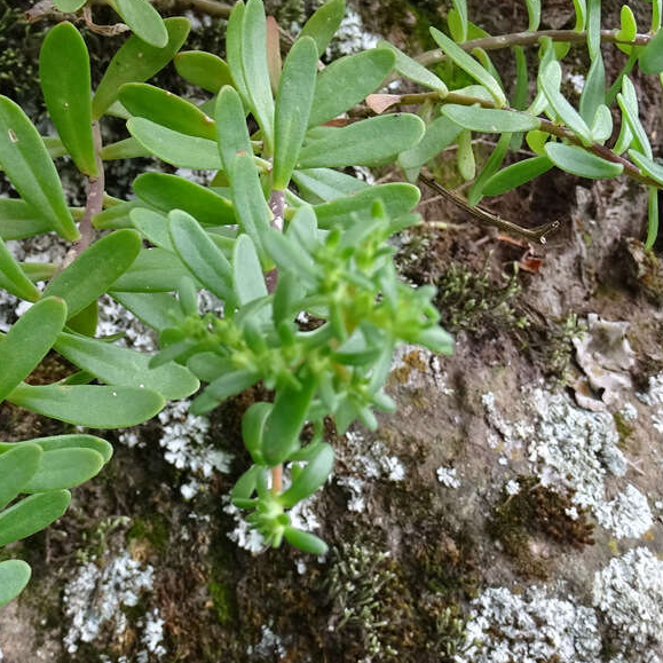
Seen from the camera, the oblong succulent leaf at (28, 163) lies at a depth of twenty centimetres.
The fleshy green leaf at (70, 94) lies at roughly twenty centimetres from the camera.
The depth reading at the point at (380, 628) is twenty-four centimetres.
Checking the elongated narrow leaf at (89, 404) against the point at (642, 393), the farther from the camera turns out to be the point at (642, 393).
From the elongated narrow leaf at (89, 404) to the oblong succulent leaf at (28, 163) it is four centimetres.
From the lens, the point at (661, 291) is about twenty-nine centimetres away.
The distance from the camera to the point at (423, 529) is twenty-five centimetres.
